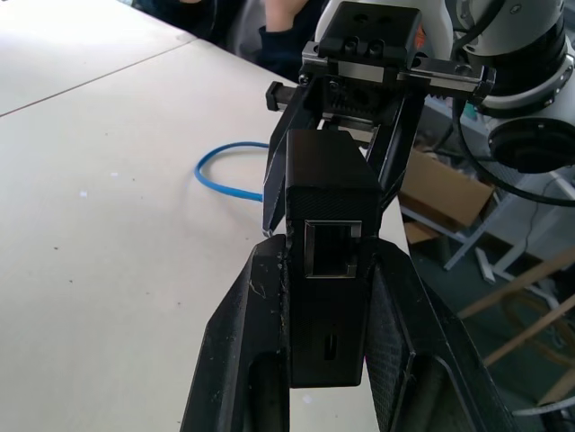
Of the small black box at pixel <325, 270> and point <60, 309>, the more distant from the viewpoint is point <60, 309>.
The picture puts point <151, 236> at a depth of 25.2 cm.
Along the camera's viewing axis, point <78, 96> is 34.8 cm out.
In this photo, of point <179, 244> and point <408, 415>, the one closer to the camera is point <408, 415>.
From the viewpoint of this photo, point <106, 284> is 21.1 cm away.
